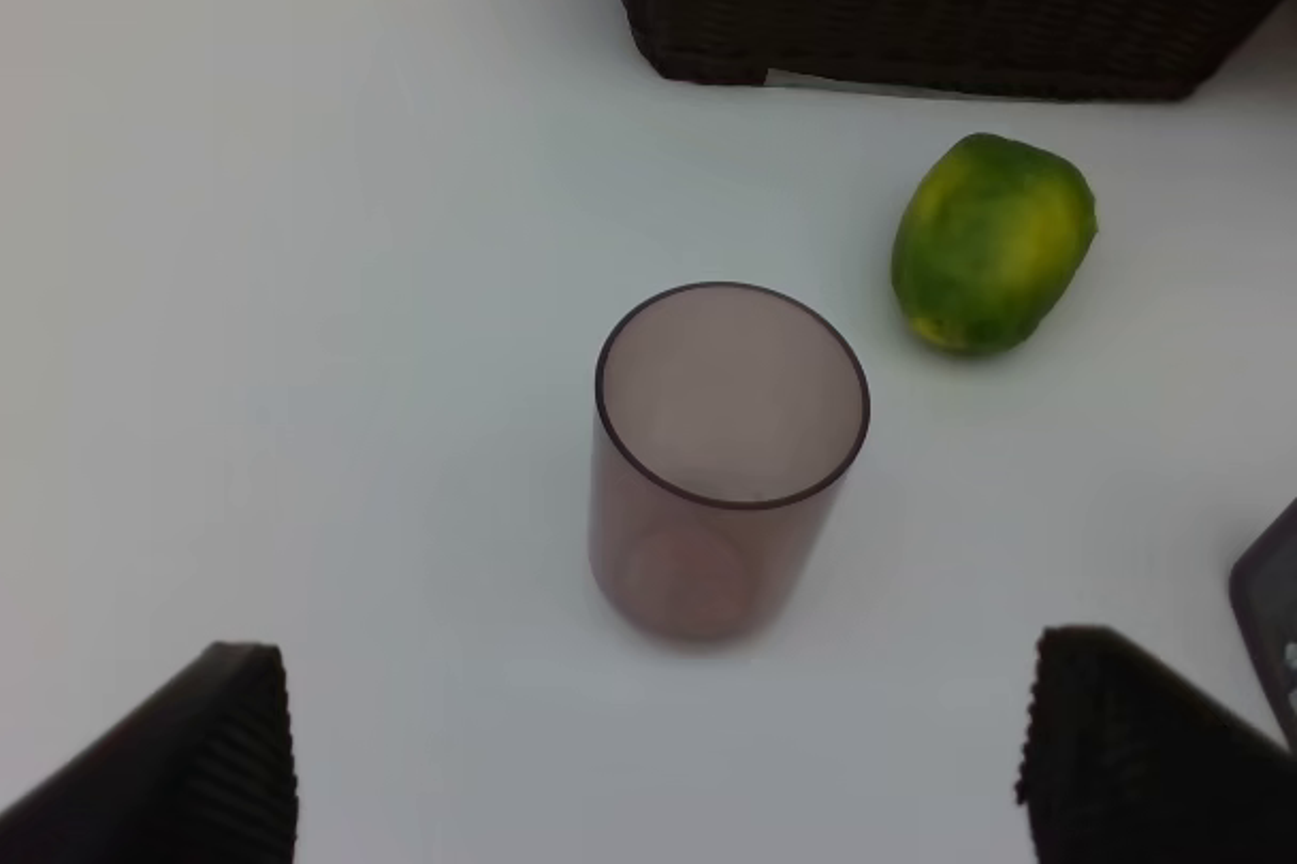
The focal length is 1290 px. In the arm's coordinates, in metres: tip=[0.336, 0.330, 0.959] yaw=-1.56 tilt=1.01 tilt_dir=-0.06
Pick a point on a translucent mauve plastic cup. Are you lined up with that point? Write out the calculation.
Translucent mauve plastic cup: pixel (726, 459)
Where the gripper would land if lowered vertically: below the image
Offset right in the image: about 0.053 m
Offset up in the image: about 0.147 m
Image right, in the arm's axes = (cos(yaw), sin(yaw)) = (cos(-1.56), sin(-1.56)) = (0.011, -1.000)
Image up, in the arm's axes = (-sin(yaw), cos(yaw)) = (1.000, 0.011)
Move = offset right * image right + offset up * image up = 0.053 * (0.011, -1.000) + 0.147 * (1.000, 0.011) = (0.148, -0.051) m
New position = tip + move = (0.336, 0.330) + (0.148, -0.051) = (0.484, 0.279) m
Distance to move = sqrt(0.148^2 + (-0.051)^2) = 0.157 m
Lined up (within 0.02 m)? 0.157 >= 0.02, so no
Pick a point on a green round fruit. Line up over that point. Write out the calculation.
Green round fruit: pixel (993, 244)
Where the gripper would land if lowered vertically: below the image
Offset right in the image: about 0.143 m
Offset up in the image: about 0.226 m
Image right, in the arm's axes = (cos(yaw), sin(yaw)) = (cos(-1.56), sin(-1.56)) = (0.011, -1.000)
Image up, in the arm's axes = (-sin(yaw), cos(yaw)) = (1.000, 0.011)
Move = offset right * image right + offset up * image up = 0.143 * (0.011, -1.000) + 0.226 * (1.000, 0.011) = (0.228, -0.141) m
New position = tip + move = (0.336, 0.330) + (0.228, -0.141) = (0.564, 0.189) m
Distance to move = sqrt(0.228^2 + (-0.141)^2) = 0.268 m
Lined up to begin with (within 0.02 m)? 0.268 >= 0.02, so no
